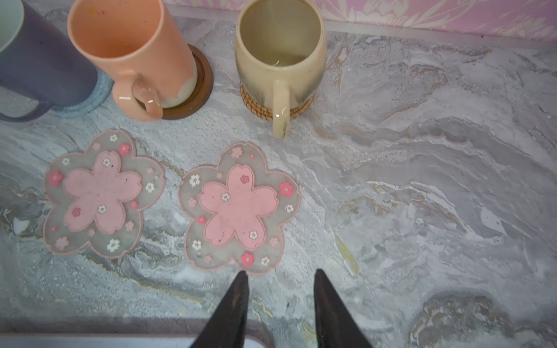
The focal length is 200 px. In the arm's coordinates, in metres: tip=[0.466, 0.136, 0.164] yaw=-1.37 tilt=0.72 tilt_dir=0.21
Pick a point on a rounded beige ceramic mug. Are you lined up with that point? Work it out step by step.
Rounded beige ceramic mug: pixel (294, 73)
Spot straight below the gripper: (278, 246)
Error right in the picture ≈ 0.015 m
Error up in the picture ≈ 0.154 m
Picture right, in the arm's axes = (cos(yaw), sin(yaw)) = (cos(-1.37), sin(-1.37)) = (0.199, -0.980)
Picture up, in the arm's axes = (-sin(yaw), cos(yaw)) = (0.980, 0.199)
Move = error right × picture right + error up × picture up = 0.015 × (0.199, -0.980) + 0.154 × (0.980, 0.199) = (0.154, 0.016) m
Target = tip + move = (0.466, 0.136) + (0.154, 0.016) = (0.620, 0.152) m
Distance to move = √(0.154² + 0.016²) = 0.155 m
Lined up (within 0.02 m)? 0.155 ≥ 0.02, so no
